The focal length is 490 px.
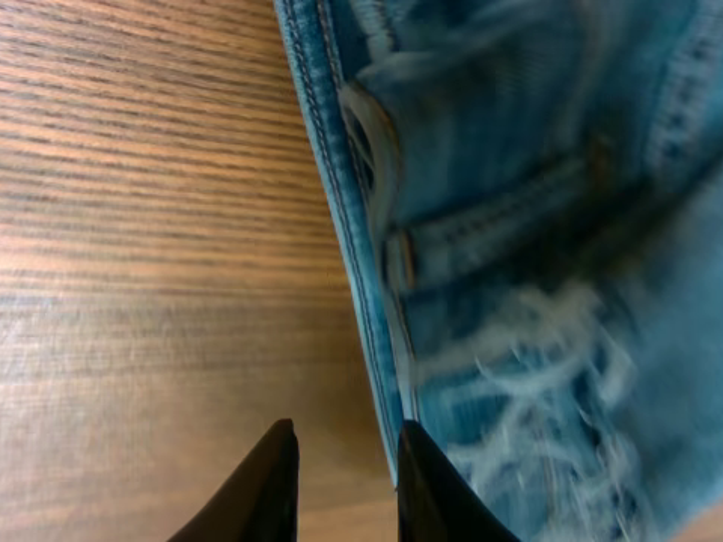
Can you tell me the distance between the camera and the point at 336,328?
0.467ft

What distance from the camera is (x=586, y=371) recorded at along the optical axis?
174mm

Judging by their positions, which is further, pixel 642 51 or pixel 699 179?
pixel 699 179

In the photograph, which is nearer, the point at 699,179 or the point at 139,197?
the point at 139,197

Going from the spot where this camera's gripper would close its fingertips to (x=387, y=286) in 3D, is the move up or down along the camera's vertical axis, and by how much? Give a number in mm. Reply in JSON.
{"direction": "up", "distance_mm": 30}

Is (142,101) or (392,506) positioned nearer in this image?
(142,101)

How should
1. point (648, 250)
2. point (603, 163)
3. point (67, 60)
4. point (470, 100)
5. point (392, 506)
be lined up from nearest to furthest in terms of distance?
point (67, 60) < point (470, 100) < point (603, 163) < point (648, 250) < point (392, 506)

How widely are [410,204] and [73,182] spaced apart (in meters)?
0.078

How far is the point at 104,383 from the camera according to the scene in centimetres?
12.7

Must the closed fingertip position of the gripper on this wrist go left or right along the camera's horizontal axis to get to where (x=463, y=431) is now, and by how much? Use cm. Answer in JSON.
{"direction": "right", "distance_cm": 3.6}

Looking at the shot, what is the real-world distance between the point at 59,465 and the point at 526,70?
164 mm

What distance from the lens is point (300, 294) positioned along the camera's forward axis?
13.4 centimetres

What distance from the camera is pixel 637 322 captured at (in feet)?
0.594

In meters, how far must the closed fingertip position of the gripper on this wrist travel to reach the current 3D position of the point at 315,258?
0.052

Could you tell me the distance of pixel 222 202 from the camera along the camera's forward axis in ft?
0.380

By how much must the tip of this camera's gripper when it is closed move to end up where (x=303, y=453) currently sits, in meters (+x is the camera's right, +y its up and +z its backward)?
(-0.016, -0.027, -0.066)

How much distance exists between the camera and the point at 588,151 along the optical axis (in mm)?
138

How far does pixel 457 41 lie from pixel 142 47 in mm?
68

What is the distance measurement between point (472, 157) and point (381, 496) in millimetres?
129

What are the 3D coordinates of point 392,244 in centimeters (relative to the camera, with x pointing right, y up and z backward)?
(0.8, 0.7, -13.0)

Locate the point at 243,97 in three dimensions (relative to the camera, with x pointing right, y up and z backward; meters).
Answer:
(-0.026, 0.038, -0.107)

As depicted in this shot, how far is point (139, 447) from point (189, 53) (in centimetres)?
10.9

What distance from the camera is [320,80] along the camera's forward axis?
106 millimetres

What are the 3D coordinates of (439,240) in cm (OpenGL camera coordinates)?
(2.1, 0.8, -13.3)

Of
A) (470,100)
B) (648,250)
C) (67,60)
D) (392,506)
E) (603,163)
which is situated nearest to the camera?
(67,60)

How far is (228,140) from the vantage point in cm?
11.0
